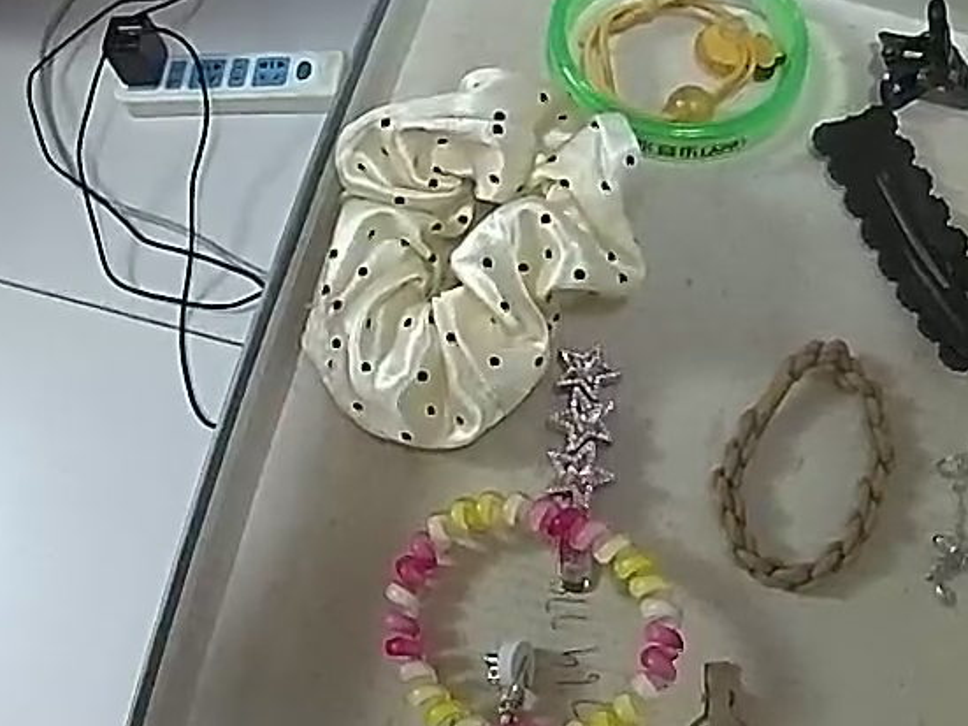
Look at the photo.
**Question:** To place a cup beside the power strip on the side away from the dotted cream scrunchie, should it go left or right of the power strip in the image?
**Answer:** left

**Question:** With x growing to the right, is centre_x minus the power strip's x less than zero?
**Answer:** no

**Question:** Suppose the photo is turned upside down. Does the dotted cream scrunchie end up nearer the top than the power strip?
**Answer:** yes

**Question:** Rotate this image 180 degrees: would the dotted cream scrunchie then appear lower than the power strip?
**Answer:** no

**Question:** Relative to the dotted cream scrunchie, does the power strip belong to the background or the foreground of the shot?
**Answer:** the background

